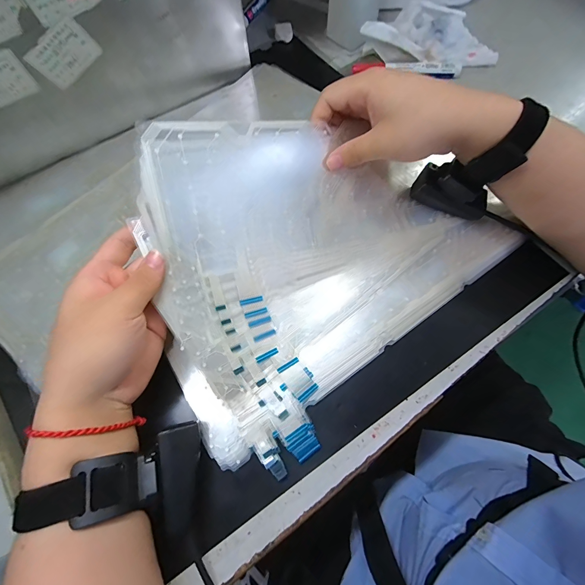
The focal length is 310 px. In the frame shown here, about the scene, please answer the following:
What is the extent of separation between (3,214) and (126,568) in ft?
1.235

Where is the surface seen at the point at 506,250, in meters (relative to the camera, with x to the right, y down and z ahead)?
(0.215, -0.043, 0.309)

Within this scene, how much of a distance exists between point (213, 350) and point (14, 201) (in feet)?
1.033

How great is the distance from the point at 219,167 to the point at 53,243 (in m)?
0.214

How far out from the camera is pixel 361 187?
1.022 ft

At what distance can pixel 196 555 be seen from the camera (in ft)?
0.730

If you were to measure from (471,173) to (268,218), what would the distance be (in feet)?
0.588

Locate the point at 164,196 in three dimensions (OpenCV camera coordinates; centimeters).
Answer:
(-10.0, -7.5, 24.0)

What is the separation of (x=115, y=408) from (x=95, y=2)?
0.364m

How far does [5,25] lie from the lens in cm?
26.7

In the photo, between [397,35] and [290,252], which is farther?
[397,35]

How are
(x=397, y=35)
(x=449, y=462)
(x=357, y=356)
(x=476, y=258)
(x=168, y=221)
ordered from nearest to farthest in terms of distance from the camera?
(x=168, y=221)
(x=357, y=356)
(x=476, y=258)
(x=397, y=35)
(x=449, y=462)

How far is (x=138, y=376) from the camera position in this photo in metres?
0.226

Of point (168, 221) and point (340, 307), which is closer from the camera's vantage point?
point (168, 221)

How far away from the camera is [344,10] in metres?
0.409

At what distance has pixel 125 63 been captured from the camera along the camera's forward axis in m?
0.339

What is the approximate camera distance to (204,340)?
0.256 m

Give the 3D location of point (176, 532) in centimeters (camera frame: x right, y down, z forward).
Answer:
(-8.2, 16.9, 21.5)

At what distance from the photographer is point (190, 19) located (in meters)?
0.338

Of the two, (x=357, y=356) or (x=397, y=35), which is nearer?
(x=357, y=356)

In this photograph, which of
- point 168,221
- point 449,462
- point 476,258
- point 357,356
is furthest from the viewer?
point 449,462

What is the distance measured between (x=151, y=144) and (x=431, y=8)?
47.7 cm

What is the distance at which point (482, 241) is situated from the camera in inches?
12.34
